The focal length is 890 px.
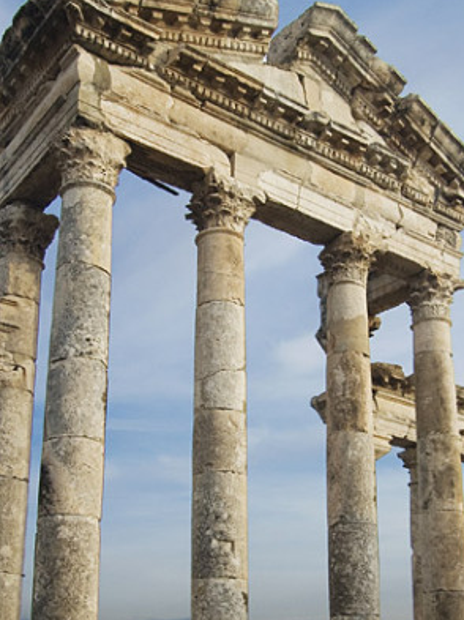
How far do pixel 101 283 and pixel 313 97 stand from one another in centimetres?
598

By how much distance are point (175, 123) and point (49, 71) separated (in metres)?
1.91

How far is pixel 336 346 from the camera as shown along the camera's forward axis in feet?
47.8

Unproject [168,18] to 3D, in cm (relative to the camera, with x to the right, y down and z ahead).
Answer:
(-91, -418, 1310)

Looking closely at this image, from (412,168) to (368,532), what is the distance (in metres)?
7.04

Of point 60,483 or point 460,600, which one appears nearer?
point 60,483

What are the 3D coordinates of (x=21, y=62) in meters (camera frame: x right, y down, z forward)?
(-3.06, -3.59, 13.34)

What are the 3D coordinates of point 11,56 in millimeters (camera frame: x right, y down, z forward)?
(-3215, -3707, 13428)

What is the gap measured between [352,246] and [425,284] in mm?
2120

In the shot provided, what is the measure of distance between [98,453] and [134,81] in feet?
17.7

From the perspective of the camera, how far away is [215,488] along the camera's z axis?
1169 centimetres

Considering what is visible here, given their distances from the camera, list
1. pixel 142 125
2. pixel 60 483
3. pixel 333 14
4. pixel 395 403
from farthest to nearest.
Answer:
pixel 395 403 → pixel 333 14 → pixel 142 125 → pixel 60 483

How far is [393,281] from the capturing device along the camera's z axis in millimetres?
17491

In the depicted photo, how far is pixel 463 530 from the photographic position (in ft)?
48.1

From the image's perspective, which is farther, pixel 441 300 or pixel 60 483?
pixel 441 300

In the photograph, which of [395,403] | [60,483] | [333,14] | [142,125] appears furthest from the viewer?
[395,403]

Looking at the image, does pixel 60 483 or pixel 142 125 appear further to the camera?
pixel 142 125

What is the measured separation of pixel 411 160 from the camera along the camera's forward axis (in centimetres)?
1669

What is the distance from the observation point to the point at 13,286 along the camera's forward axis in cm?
1390

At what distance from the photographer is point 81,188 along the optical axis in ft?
39.0

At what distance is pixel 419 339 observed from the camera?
53.2 feet

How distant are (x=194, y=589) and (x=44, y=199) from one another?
21.6 feet

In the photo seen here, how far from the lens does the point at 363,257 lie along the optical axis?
15185 millimetres
